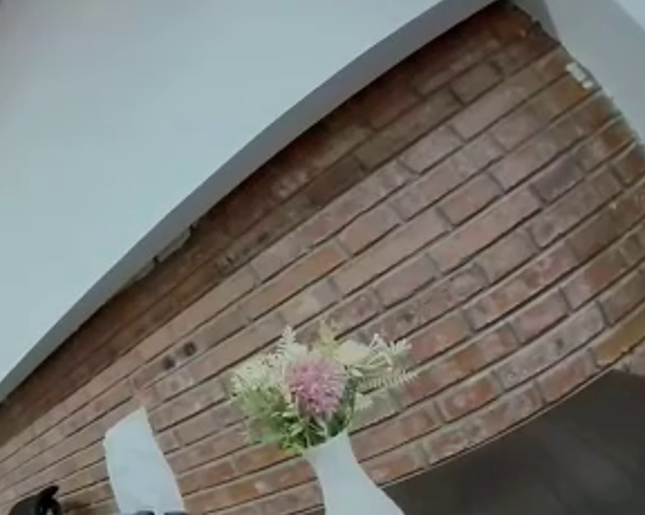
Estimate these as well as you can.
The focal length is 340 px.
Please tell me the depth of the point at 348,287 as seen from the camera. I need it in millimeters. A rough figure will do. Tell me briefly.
Close to 696 millimetres.
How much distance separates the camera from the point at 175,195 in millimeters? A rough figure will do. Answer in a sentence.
I'd estimate 643 millimetres.
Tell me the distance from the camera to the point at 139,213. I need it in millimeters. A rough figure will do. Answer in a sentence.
It's roughly 651 millimetres from the lens.
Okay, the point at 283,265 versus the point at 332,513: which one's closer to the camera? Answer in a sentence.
Pretty sure it's the point at 332,513.
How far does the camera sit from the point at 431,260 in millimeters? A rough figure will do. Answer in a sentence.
It's 684 millimetres away.
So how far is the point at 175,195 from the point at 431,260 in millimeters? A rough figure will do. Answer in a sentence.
The distance is about 499 millimetres.
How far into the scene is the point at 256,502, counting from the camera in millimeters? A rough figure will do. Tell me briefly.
About 628 millimetres from the camera.
